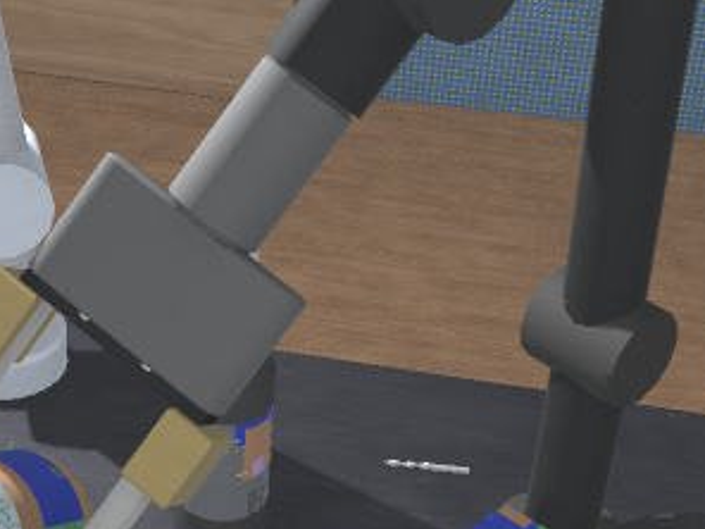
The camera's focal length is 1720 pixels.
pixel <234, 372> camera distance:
27.1 inches
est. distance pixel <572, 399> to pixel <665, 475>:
8.7 inches
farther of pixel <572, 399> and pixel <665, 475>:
pixel <665, 475>
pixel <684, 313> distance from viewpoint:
113.5 inches
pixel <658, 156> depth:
36.9 inches
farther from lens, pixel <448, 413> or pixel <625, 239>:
pixel <448, 413>
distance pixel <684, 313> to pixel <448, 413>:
66.7 inches
